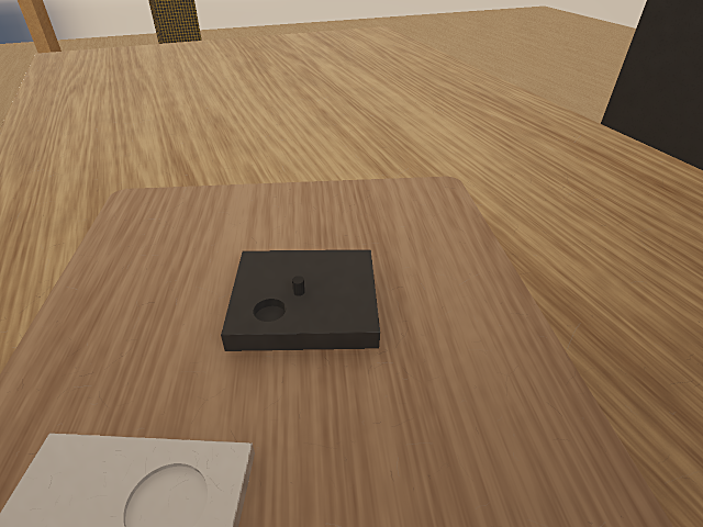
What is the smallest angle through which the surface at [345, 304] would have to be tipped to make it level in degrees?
0°
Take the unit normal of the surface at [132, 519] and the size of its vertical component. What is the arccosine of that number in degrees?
0°
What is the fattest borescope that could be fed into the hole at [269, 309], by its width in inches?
1 inch
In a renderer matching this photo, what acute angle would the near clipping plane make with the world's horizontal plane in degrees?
51°
